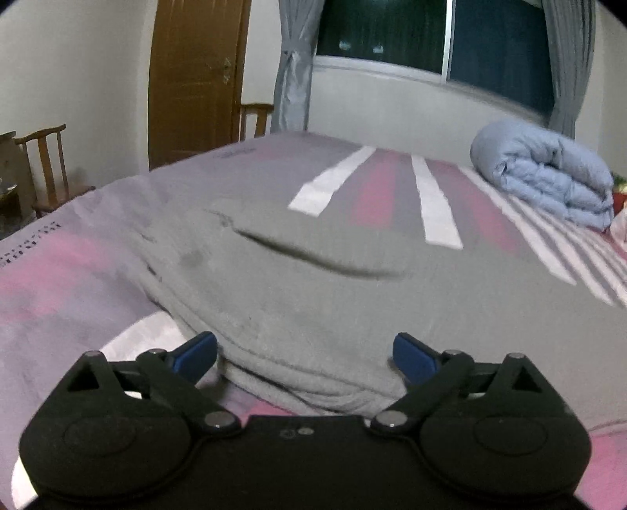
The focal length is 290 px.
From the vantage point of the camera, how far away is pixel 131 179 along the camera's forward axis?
43.9 centimetres

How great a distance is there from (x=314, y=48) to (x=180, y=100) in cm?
97.9

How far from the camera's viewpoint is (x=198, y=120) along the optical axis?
1.697 meters

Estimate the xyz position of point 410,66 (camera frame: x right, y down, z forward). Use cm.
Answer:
(59.7, -118.4, 134.6)

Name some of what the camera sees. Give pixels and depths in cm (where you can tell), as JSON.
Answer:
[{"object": "grey pants", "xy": [313, 290], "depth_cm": 21.8}, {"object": "door", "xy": [196, 79], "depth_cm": 155.5}, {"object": "window", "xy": [431, 35]}, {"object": "rolled blue quilt", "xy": [548, 172], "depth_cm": 64.9}, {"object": "striped bed sheet", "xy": [70, 283], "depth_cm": 19.7}]

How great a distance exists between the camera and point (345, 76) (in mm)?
1439

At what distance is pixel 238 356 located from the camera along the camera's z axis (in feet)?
0.487

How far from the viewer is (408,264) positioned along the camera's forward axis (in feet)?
0.872

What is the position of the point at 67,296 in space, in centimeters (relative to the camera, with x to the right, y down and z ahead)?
(-20.3, 2.4, 18.2)

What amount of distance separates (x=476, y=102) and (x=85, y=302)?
6.224 feet

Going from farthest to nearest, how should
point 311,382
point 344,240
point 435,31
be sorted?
point 435,31 > point 344,240 > point 311,382

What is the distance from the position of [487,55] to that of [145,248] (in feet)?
6.552

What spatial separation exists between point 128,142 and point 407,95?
1.962m

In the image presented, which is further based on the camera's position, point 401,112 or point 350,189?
point 401,112

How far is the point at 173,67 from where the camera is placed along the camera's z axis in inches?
60.40

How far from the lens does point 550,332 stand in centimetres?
19.8

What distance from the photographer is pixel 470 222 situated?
42.2cm

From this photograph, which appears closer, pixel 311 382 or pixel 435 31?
pixel 311 382
